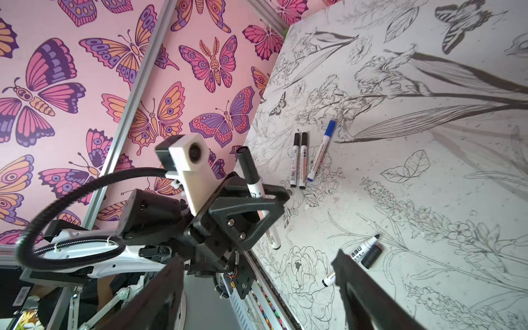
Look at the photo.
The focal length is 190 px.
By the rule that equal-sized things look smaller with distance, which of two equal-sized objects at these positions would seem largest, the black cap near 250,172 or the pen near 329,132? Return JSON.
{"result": "the black cap"}
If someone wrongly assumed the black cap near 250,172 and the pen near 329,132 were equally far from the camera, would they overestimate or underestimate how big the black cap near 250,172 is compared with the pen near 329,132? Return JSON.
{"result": "overestimate"}
